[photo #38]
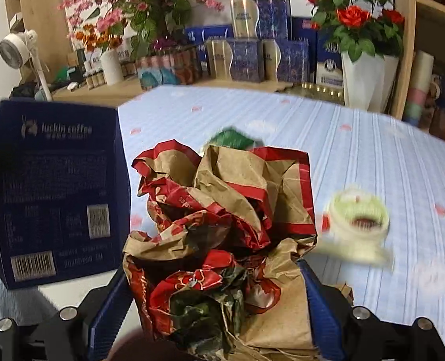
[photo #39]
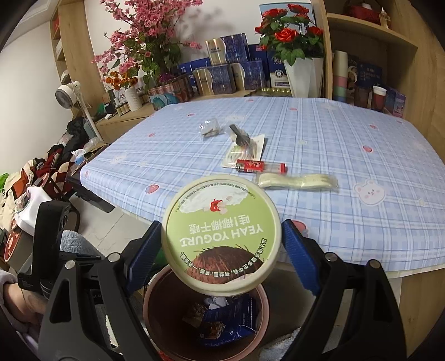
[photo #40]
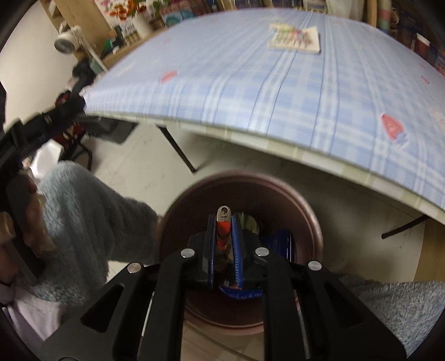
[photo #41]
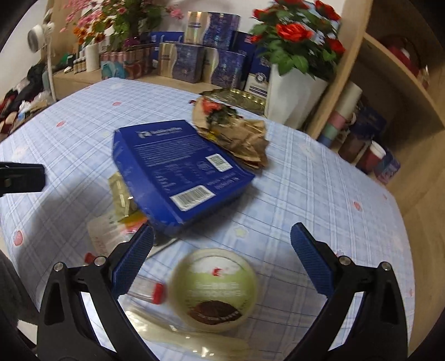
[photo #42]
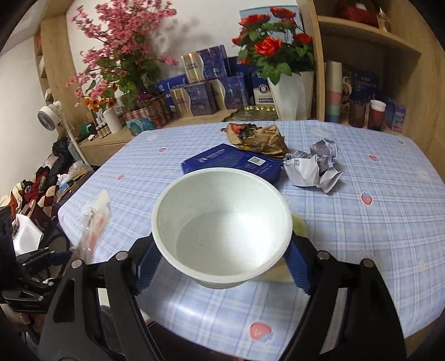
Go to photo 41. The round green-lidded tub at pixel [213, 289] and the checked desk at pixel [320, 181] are 28.2 centimeters apart.
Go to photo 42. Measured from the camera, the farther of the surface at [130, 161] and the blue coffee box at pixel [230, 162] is the surface at [130, 161].
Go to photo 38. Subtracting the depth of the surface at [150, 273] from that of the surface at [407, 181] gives 23.0 centimeters.
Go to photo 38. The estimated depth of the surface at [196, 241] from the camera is 10.4 centimeters.
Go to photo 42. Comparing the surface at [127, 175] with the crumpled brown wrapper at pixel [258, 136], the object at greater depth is the surface at [127, 175].
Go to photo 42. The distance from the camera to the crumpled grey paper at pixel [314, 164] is 23.9 centimeters.
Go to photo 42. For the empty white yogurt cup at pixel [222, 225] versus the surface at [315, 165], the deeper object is the surface at [315, 165].
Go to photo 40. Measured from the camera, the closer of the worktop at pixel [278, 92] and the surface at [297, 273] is the surface at [297, 273].
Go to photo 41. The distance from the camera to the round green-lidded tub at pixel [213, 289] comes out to 12.7 centimeters.
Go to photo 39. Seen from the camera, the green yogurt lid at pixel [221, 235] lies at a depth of 10.5 centimeters.
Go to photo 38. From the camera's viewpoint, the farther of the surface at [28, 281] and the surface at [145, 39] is the surface at [145, 39].
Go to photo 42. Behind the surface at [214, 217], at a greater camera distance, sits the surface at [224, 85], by 57.8 centimeters.
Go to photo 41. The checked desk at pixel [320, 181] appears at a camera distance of 30.1 centimeters.
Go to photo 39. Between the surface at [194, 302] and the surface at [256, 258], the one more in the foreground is the surface at [256, 258].
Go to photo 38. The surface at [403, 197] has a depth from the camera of 29.8 centimeters.
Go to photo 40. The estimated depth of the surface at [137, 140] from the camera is 93.7 centimeters.
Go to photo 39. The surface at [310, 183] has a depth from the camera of 22.4 centimeters.
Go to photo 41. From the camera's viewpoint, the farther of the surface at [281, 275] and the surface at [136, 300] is the surface at [281, 275].
